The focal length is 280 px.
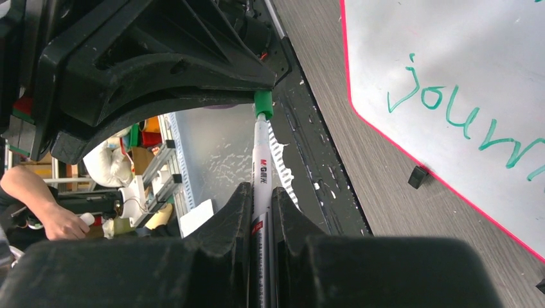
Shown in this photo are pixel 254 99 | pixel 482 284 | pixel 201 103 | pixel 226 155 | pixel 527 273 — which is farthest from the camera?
pixel 226 155

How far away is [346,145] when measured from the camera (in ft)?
1.362

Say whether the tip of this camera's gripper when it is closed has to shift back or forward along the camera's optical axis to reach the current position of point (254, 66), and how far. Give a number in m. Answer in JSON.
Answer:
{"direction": "forward", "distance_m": 0.019}

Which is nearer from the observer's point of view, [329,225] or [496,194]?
[496,194]

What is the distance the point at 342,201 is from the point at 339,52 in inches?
8.92

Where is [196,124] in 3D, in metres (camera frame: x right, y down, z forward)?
(-0.200, -0.092, 0.766)

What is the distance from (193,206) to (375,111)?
1.930 ft

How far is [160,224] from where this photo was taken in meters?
0.941

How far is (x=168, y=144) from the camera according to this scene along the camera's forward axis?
0.860 meters

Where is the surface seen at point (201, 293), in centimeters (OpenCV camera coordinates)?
(-1.1, 2.3, 4.7)

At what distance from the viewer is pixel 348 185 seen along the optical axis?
413mm

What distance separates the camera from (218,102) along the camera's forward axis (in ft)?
0.528

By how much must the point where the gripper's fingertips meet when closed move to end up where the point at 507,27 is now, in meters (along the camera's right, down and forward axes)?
(0.136, -0.091, 0.004)

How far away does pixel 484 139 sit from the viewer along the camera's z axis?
0.215 meters

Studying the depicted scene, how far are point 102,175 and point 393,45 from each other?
10.853ft

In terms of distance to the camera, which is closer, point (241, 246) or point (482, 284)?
point (482, 284)

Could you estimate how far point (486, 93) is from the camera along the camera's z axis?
0.189m

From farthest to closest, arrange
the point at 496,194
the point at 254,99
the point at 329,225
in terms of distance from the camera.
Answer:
the point at 329,225 → the point at 496,194 → the point at 254,99

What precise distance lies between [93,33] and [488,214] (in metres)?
0.332

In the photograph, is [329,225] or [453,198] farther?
[329,225]

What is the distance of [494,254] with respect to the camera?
0.283m

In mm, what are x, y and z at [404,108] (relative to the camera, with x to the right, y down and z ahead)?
(136, -49, 279)

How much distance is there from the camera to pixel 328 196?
43.8cm

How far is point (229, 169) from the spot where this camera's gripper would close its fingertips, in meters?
0.497

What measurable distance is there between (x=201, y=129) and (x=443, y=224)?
0.588m

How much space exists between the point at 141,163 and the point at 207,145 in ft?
8.013

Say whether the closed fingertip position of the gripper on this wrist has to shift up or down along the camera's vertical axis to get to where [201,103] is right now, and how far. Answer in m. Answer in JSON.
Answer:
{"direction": "up", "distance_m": 0.048}
